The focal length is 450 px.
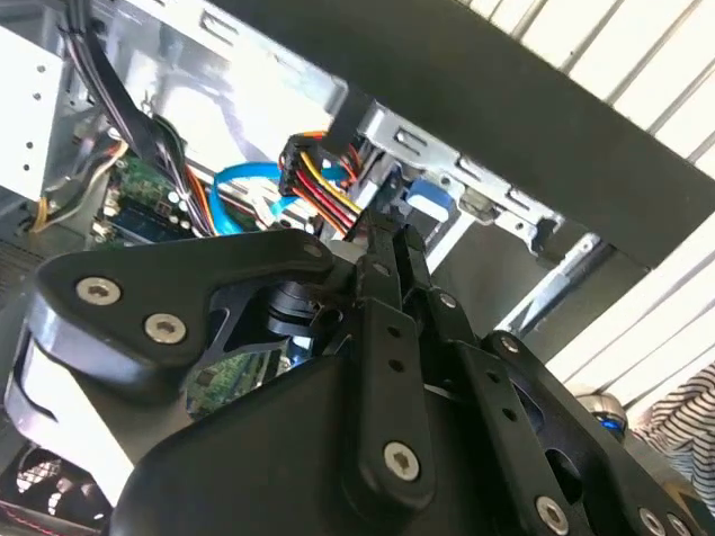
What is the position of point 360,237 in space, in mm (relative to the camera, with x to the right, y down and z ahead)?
(1, -10, 151)

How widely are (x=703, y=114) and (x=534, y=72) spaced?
0.254 metres

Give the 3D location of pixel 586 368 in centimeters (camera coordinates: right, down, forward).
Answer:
(22.0, 9.7, 42.7)

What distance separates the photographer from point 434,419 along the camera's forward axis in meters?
0.088

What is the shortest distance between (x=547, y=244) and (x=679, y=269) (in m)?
0.273

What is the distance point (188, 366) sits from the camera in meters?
0.072

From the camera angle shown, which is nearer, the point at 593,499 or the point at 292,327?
the point at 593,499

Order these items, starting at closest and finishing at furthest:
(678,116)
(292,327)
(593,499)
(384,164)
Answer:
(593,499), (292,327), (384,164), (678,116)

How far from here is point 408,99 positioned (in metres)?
0.139

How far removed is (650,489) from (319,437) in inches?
2.75

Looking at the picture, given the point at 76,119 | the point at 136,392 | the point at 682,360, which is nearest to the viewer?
the point at 136,392

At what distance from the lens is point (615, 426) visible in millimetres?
425

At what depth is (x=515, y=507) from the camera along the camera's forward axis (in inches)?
2.69

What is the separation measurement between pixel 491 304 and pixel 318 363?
0.154 m

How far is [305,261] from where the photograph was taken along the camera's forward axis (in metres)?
0.111

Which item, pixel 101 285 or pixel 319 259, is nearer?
pixel 101 285

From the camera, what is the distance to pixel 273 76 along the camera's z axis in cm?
14.2

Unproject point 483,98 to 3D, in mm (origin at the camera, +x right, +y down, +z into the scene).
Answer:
(39, -52, 137)

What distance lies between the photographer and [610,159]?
0.145 meters

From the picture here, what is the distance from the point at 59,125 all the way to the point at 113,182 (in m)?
0.173

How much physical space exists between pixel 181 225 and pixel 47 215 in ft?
0.344

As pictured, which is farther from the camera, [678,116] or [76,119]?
[678,116]

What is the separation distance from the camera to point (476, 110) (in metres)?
0.139
